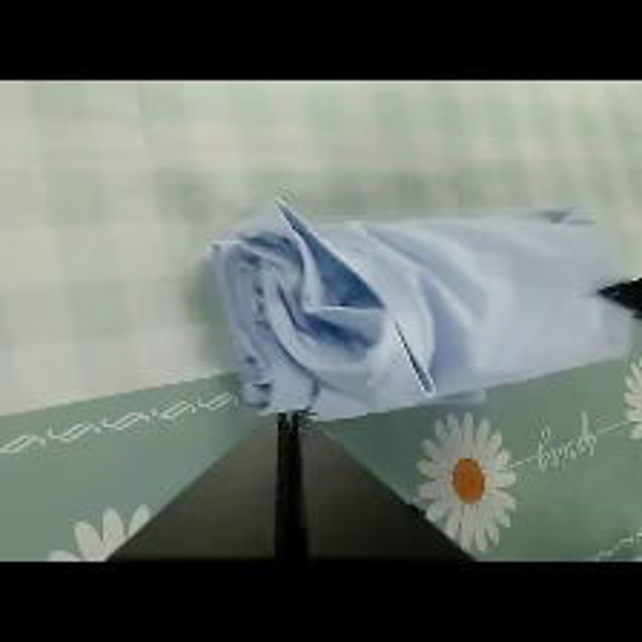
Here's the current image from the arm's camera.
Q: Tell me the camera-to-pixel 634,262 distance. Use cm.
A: Roughly 81.1 centimetres
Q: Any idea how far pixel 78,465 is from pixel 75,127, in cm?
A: Roughly 23.0 centimetres
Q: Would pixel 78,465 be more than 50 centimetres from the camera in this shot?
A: No
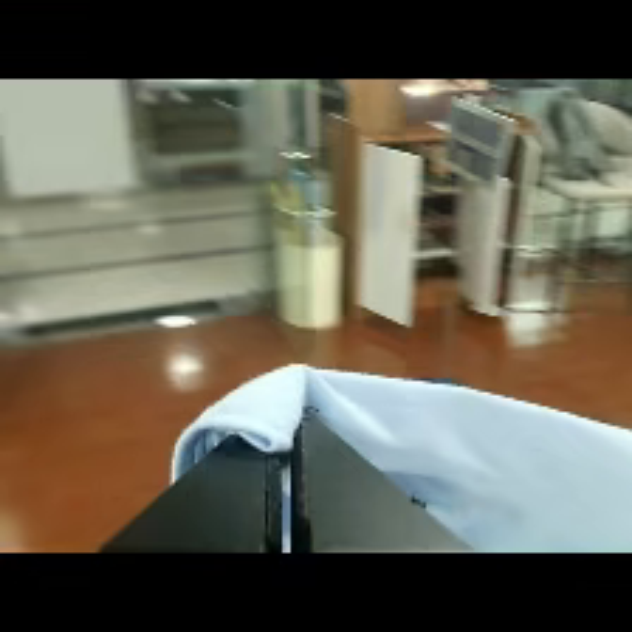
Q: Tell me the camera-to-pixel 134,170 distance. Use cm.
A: Roughly 284.4 centimetres
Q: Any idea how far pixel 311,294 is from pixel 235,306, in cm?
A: Roughly 43.6 centimetres
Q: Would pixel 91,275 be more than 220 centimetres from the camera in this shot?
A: Yes
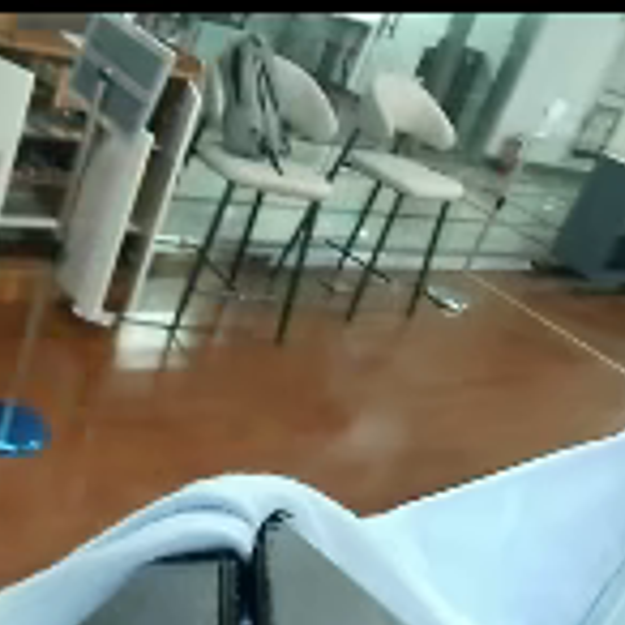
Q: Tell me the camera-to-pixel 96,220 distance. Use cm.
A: Roughly 315.8 centimetres
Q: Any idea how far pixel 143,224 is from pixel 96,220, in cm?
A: Roughly 28.2 centimetres
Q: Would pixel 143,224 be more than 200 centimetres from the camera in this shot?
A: Yes
